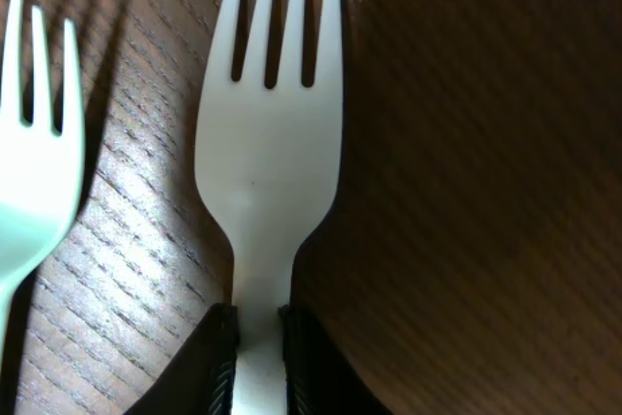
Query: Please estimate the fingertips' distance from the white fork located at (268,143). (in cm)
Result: 4.2
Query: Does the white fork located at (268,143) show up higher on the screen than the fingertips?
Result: yes
